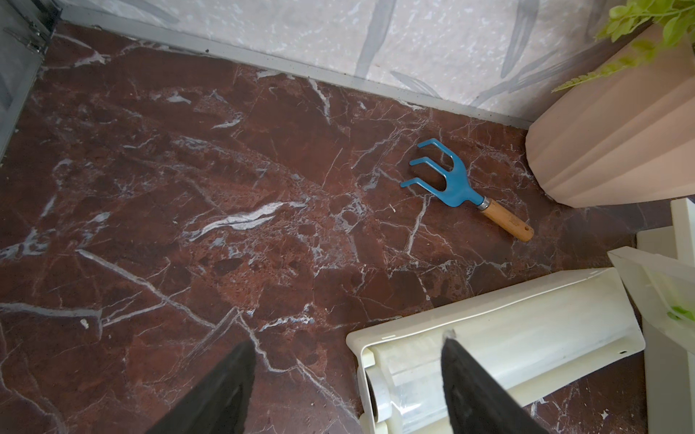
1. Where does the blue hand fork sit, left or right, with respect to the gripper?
right
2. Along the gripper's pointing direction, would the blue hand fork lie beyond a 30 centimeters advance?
nope
